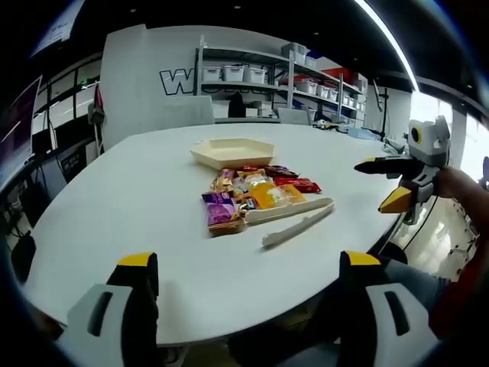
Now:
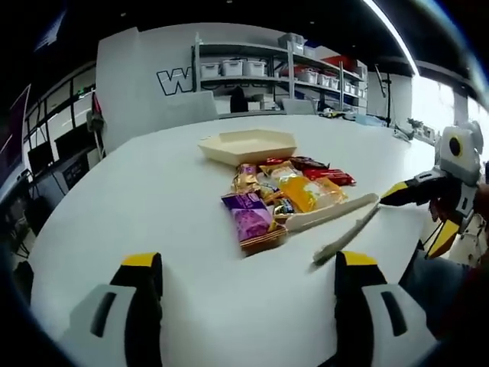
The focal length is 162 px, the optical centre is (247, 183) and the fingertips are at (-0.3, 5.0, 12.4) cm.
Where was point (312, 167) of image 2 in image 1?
[283, 176]
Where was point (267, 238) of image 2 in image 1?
[228, 225]
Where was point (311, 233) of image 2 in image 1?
[265, 225]
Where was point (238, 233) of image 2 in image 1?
[208, 220]
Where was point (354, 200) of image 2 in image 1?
[308, 202]
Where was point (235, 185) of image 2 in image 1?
[214, 185]
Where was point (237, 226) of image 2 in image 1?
[208, 215]
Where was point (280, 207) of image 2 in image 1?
[245, 205]
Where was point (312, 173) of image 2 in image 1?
[280, 181]
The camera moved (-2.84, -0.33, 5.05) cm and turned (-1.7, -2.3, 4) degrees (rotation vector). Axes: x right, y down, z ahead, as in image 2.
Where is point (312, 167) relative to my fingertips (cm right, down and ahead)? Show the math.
In image 1: (283, 176)
Lens distortion: too large to triangulate
Depth by eye ≈ 25.4 cm
Right of the camera ≈ 10.9 cm
Down from the camera ≈ -2.6 cm
From the fingertips = (right, down, depth) − fingertips = (10.9, -2.6, 25.4) − (-0.3, 5.0, 12.4) = (11.2, -7.6, 13.0) cm
Would closing now pinch that exact spot? no
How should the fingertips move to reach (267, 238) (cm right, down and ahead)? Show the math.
In image 1: (228, 225)
Lens distortion: small
Without the rotation = (228, 225) rotated by (1.7, 2.3, -4) degrees = (237, 221)
Disparity in x = 237 − 267 = -30 px
Pixels from centre = 237 − 247 = -10 px
Depth = (focal length × move right − pixels from centre × move ahead) ÷ disparity = (162 × (-2.84) − (-10) × 5.05) ÷ (-30) = (-460.08 − (-50.5)) ÷ (-30) = -409.58 ÷ (-30) = 13.7 cm
Right of the camera = (x − centre x) × depth ÷ focal length = (267 − 247) × 13.7 ÷ 162 = 1.7 cm
Down from the camera = (y − centre y) × depth ÷ focal length = (238 − 183) × 13.7 ÷ 162 = 4.7 cm
From the fingertips = (right, down, depth) − fingertips = (1.7, 4.7, 13.7) − (-0.3, 5.0, 12.4) = (2.0, -0.3, 1.3) cm
Would closing now pinch that exact spot? maybe
